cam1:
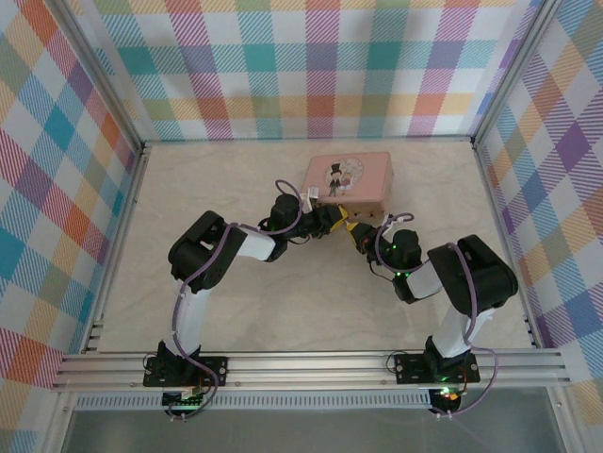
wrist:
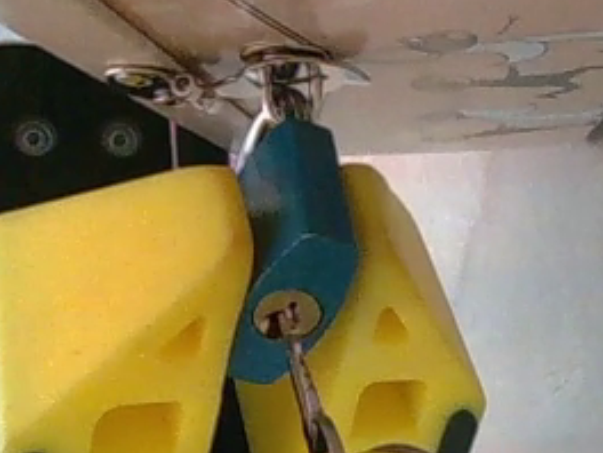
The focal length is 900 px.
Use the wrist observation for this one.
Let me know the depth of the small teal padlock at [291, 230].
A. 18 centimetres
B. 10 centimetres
B
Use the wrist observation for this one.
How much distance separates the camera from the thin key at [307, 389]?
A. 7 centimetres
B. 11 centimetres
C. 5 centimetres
B
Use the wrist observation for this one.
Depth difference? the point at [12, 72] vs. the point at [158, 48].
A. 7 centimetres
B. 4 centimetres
A
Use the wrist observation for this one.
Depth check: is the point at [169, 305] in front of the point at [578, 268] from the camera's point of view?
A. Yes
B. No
A
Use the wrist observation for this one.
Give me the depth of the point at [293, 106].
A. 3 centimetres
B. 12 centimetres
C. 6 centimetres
B
